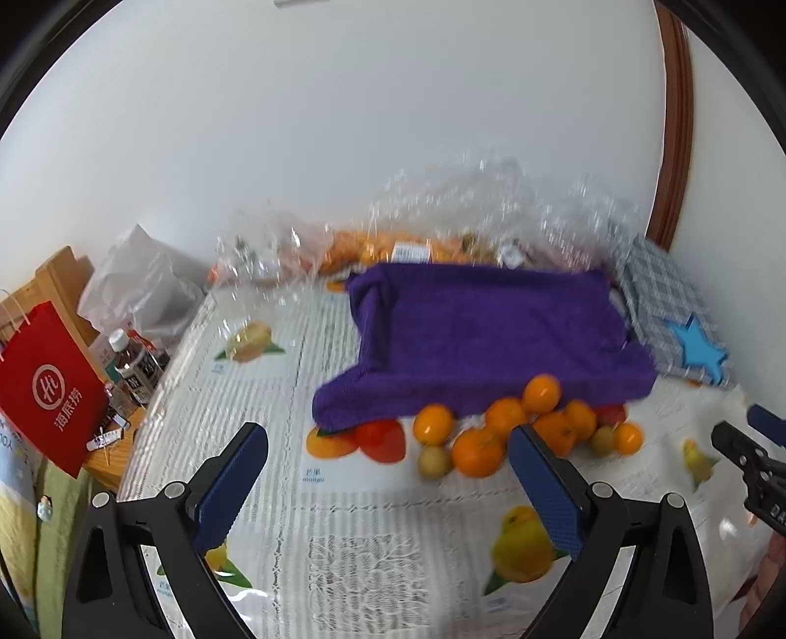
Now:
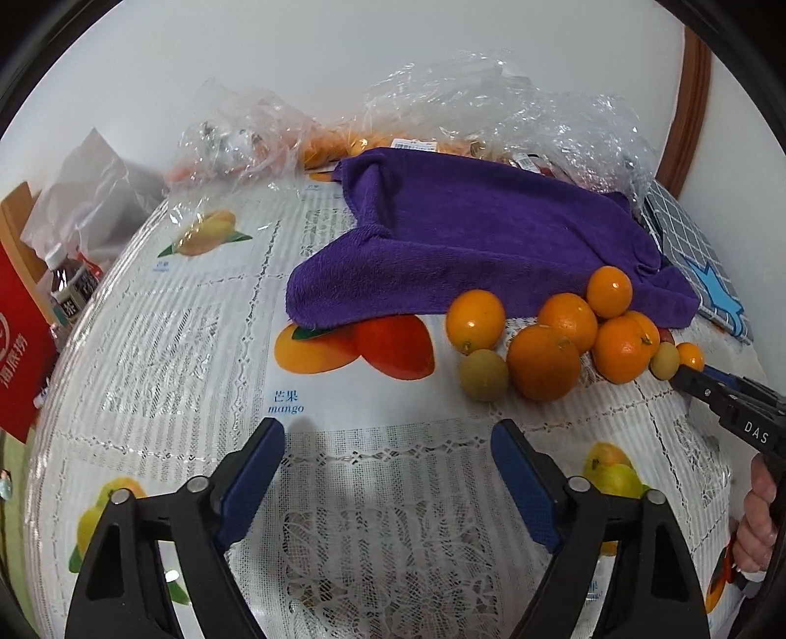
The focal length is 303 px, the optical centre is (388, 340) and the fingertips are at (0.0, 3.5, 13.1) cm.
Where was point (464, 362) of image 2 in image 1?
[423, 453]
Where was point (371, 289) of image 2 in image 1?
[366, 404]
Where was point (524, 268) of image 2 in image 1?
[470, 385]
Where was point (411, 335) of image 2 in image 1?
[391, 434]
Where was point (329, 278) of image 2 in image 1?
[339, 398]
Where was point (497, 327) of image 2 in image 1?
[446, 430]
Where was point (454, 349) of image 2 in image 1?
[418, 443]
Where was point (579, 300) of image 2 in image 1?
[514, 404]
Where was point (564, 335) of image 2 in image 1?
[491, 436]
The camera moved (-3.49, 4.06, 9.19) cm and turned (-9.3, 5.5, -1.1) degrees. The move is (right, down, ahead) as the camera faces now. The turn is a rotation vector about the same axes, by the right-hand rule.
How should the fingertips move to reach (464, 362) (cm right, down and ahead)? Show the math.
Match in image 1: (423, 453)
Lens distortion: small
Without the rotation = (423, 453) rotated by (9.3, -5.5, 1.1) degrees = (391, 400)
Disparity in x = 391 - 464 = -73 px
Pixels from centre = 391 - 388 = 3 px
Depth = (focal length × move right - pixels from centre × move ahead) / disparity = (303 × (-3.49) - 3 × 9.19) / (-73) = (-1057.47 - 27.57) / (-73) = -1085.04 / (-73) = 14.9 cm
Right of the camera = (x - centre x) × depth / focal length = (464 - 388) × 14.9 / 303 = 3.7 cm
Down from the camera = (y - centre y) × depth / focal length = (362 - 340) × 14.9 / 303 = 1.1 cm
Offset = (right, down, depth) - fingertips = (3.7, 1.1, 14.9) - (0.0, 3.5, 13.1) = (3.7, -2.4, 1.8) cm
Between the fingers? no
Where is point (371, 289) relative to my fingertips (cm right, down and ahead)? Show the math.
Match in image 1: (366, 404)
Lens distortion: small
Without the rotation = (366, 404) rotated by (9.3, -5.5, 1.1) degrees = (336, 354)
Disparity in y = 354 - 289 = 65 px
Pixels from centre = 354 - 340 = 14 px
Depth = (focal length × move down - pixels from centre × move ahead) / disparity = (303 × 4.06 - 14 × 9.19) / 65 = (1230.18 - 128.66) / 65 = 1101.52 / 65 = 16.9 cm
Right of the camera = (x - centre x) × depth / focal length = (371 - 388) × 16.9 / 303 = -0.9 cm
Down from the camera = (y - centre y) × depth / focal length = (289 - 340) × 16.9 / 303 = -2.8 cm
Offset = (right, down, depth) - fingertips = (-0.9, -2.8, 16.9) - (0.0, 3.5, 13.1) = (-0.9, -6.3, 3.8) cm
Between the fingers? no
